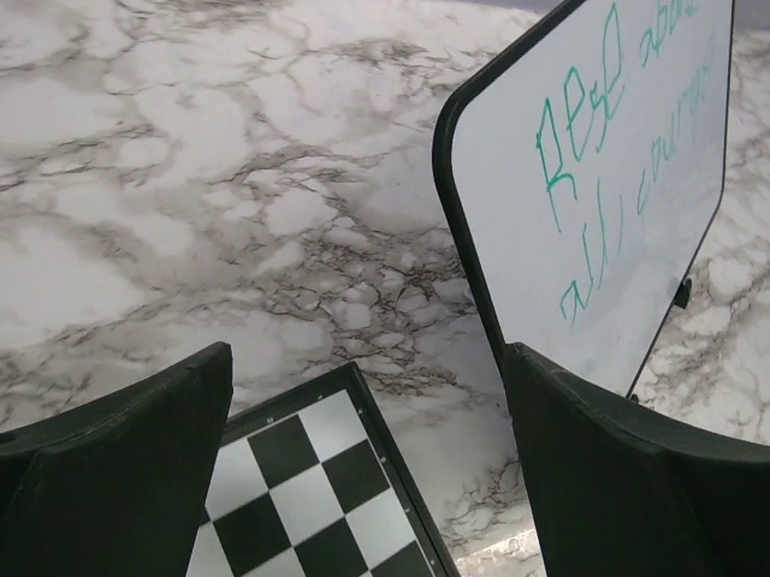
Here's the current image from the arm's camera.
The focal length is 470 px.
Operator: Advance the TCP 30 cm along its approach direction: would it remain short of the board at (579, 150)?
A: Yes
B: No
Robot: B
Operator: What lateral offset do the fingertips have to make up to be aligned with the board at (579, 150)?
A: 10 cm to the left
B: 10 cm to the right
Robot: B
